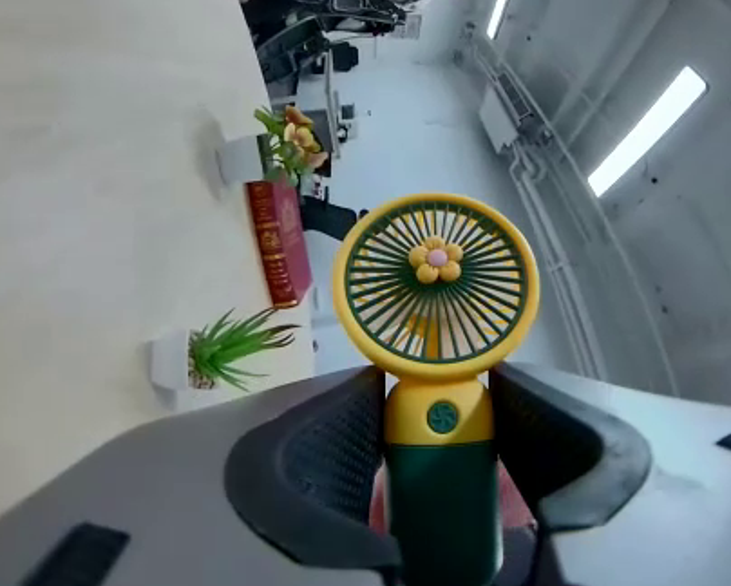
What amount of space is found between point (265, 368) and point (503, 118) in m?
3.816

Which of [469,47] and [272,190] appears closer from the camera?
[272,190]

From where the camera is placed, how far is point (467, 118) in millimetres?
3410

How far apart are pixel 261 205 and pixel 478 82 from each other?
513.0 cm

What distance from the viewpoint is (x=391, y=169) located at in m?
3.143

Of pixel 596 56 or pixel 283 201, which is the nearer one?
pixel 283 201

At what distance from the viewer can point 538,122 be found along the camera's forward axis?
2415mm

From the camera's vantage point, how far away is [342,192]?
304.9 cm

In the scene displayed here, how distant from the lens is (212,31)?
0.290 meters

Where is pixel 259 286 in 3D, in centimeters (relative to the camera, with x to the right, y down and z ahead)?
(-20.4, -0.8, 53.8)

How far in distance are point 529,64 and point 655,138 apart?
109.05 inches

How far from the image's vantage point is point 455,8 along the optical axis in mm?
2711

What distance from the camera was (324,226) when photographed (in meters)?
2.304

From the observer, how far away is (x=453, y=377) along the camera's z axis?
85 millimetres

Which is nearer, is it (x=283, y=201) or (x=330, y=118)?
(x=283, y=201)

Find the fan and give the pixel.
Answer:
[435,295]

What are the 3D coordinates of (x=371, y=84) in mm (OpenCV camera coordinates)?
(-52, -3173, 3503)

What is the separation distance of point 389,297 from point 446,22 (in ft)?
17.489
